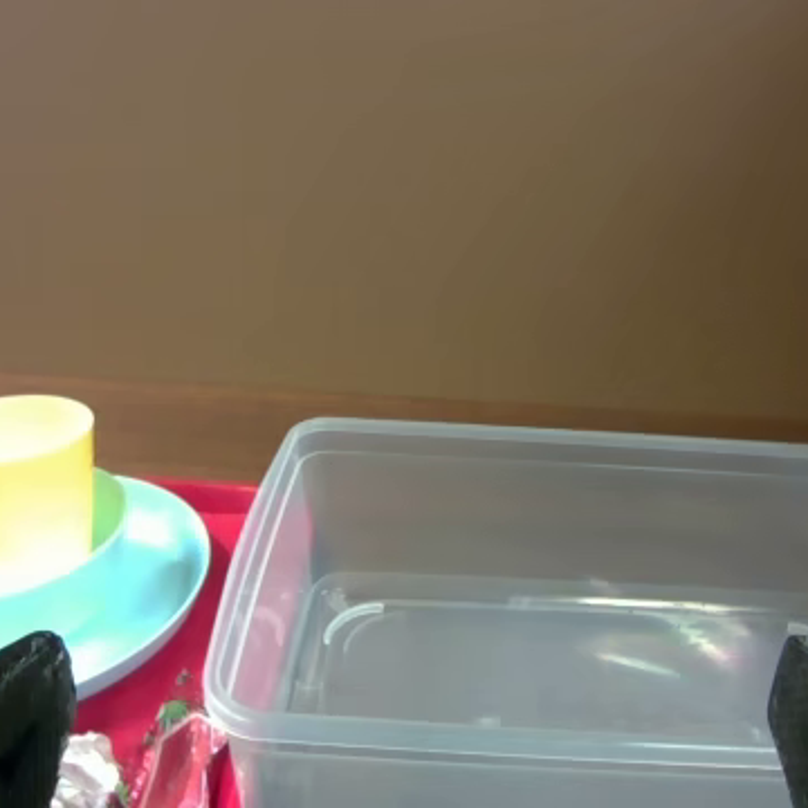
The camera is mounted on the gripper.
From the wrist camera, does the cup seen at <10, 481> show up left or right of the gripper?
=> left
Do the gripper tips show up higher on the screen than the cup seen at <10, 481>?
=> no
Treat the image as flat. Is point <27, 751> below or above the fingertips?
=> below
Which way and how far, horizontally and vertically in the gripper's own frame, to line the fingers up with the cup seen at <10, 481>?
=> 18 cm to the left / 9 cm down
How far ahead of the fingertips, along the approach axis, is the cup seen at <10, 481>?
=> around 20 cm
